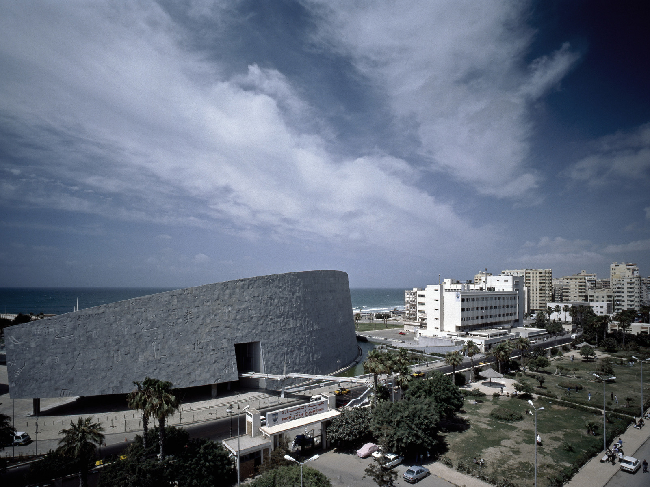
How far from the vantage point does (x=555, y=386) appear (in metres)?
50.8

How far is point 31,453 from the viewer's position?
98.8 feet

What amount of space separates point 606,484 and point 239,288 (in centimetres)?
4033

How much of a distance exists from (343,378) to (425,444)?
737 inches

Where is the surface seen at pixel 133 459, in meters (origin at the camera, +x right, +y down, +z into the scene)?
(-12.80, 14.40, 23.84)

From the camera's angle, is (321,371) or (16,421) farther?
(321,371)

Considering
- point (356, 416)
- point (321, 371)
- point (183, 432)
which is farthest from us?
point (321, 371)

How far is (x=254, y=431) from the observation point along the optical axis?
28859 mm

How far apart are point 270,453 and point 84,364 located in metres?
25.5

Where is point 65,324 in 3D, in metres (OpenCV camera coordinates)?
(-28.56, 8.92, 39.38)

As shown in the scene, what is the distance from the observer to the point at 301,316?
53.6 meters

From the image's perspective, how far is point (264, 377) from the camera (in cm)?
4662

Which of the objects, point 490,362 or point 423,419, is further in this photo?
point 490,362

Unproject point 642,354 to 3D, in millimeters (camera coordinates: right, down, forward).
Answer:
(63452, 22153, 71562)

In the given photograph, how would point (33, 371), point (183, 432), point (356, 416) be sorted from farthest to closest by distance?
point (33, 371) → point (356, 416) → point (183, 432)

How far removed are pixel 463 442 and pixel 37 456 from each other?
119ft

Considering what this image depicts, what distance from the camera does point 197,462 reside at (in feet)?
78.5

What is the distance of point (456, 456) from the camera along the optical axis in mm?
29625

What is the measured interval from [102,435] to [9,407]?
31322 millimetres

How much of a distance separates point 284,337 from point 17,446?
96.0ft

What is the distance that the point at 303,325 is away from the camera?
176 feet

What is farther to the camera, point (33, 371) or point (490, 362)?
point (490, 362)

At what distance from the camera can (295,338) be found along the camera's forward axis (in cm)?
5203
